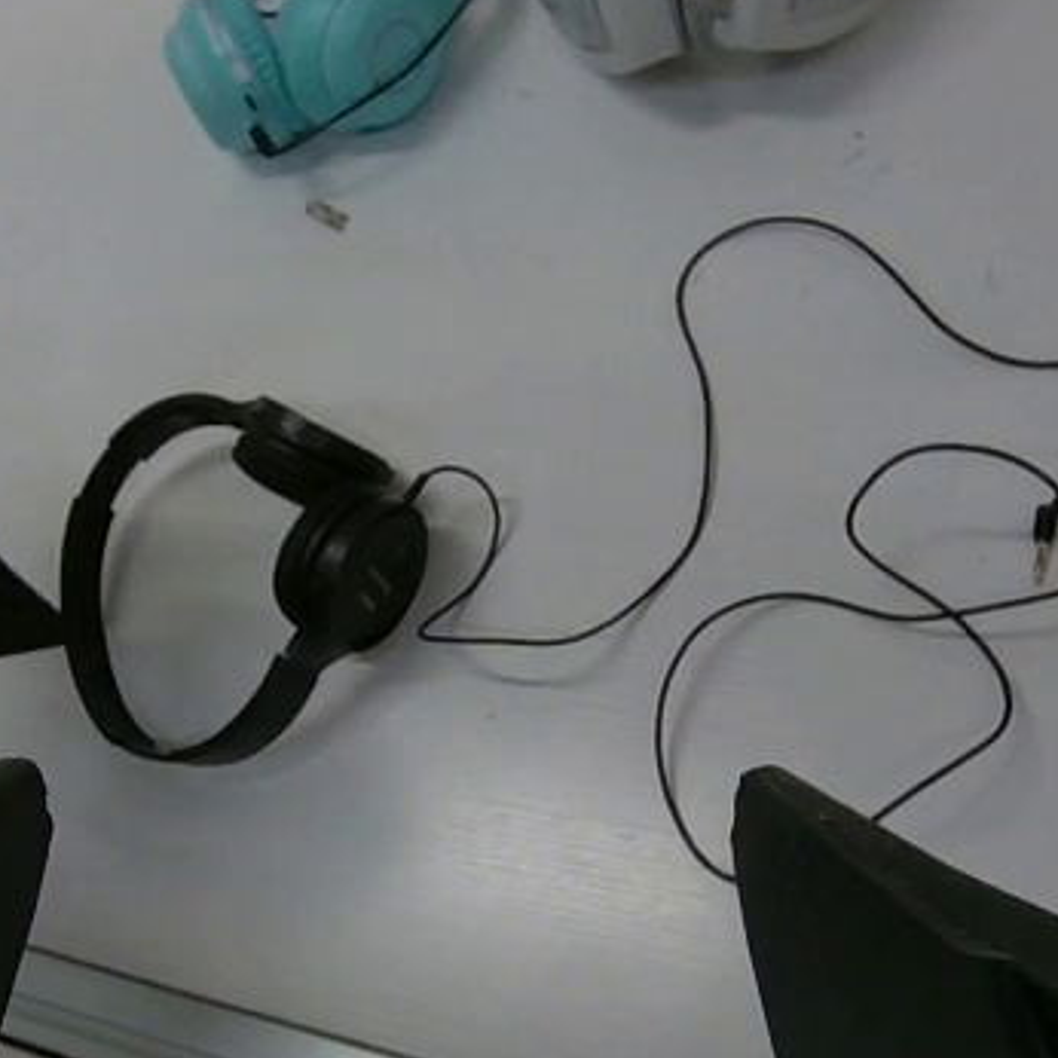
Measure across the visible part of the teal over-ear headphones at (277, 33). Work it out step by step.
Actual span ≈ 14.0 cm
Edges: (169, 33), (447, 33)
Span in pixels = 447 - 169 = 278 px
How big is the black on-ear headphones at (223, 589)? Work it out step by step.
Actual span ≈ 16.8 cm
Edges: (139, 753), (310, 422)
Span in pixels = √((310 - 139)² + (753 - 422)²) = 373 px
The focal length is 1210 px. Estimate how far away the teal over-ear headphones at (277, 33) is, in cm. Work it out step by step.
Distance = focal length × actual span / span in pixels = 1210 × 14.0 / 278 = 60.9 cm
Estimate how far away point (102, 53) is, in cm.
73.4
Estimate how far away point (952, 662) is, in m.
0.42
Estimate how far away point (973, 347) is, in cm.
45.8
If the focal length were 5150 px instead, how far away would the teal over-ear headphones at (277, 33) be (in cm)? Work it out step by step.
Distance = focal length × actual span / span in pixels = 5150 × 14.0 / 278 = 259.4 cm
